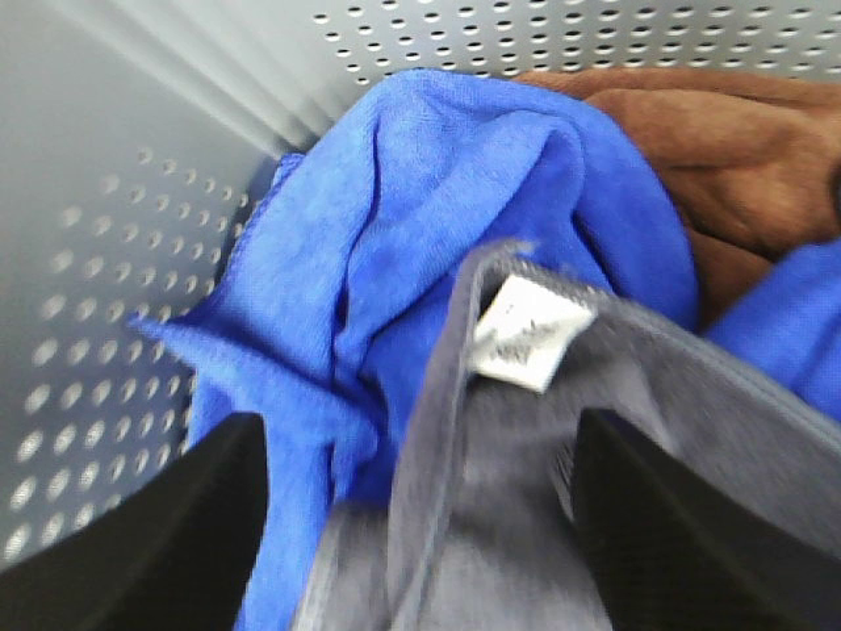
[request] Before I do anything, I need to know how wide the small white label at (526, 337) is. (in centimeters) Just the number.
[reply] 2.4
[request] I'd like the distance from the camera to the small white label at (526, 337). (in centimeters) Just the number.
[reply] 17.0
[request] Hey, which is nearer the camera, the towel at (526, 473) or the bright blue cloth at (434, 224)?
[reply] towel
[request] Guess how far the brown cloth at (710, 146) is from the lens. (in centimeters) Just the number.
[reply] 20.9
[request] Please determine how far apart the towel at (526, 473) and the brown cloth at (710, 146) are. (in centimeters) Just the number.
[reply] 12.1
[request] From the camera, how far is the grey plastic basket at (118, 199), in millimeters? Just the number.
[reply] 163
